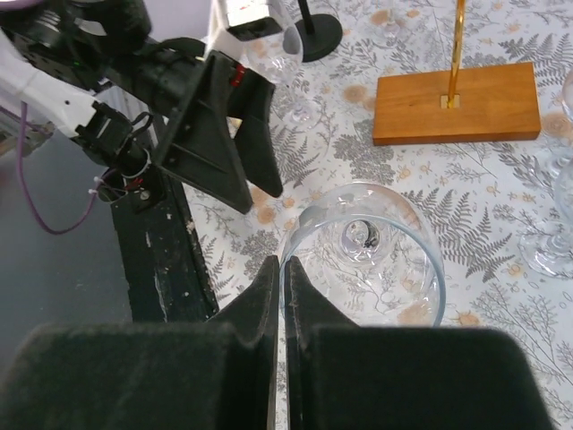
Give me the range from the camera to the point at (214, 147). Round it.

27 centimetres

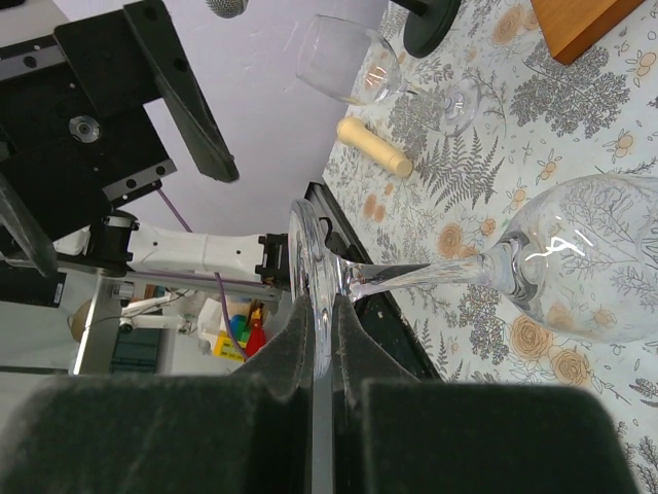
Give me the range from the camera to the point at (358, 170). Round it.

71 centimetres

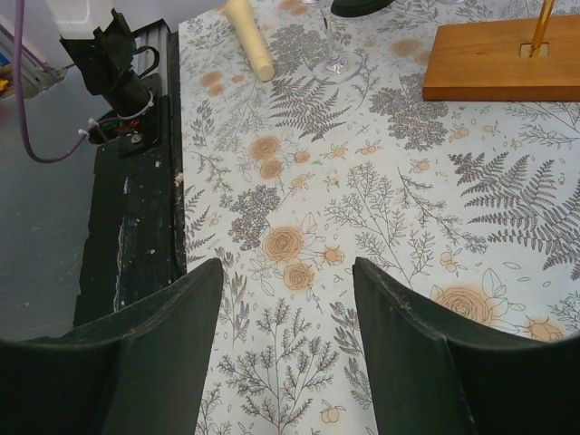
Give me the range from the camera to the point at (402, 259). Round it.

32 centimetres

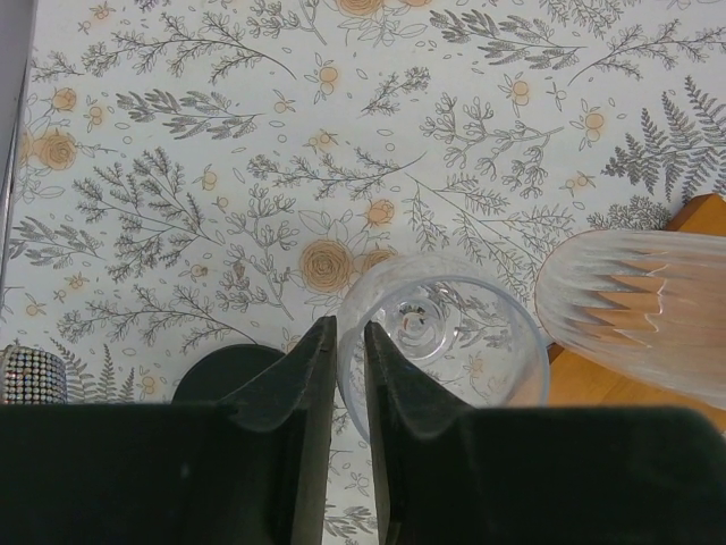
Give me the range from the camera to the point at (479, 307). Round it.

32 centimetres

